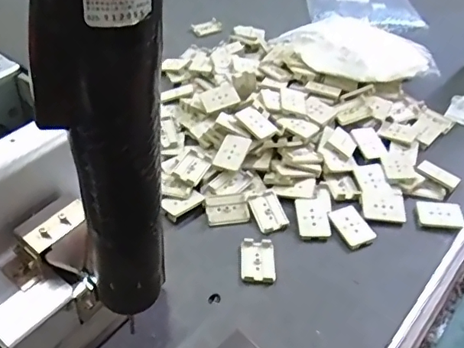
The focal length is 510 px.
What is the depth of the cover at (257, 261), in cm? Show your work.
Endpoints: (263, 239), (263, 283)
Physical size ≈ 3.7 cm
Apparent size = 283 − 239 = 44 px
Depth = focal length × physical size ÷ apparent size = 510 × 3.7 ÷ 44 = 42.9 cm
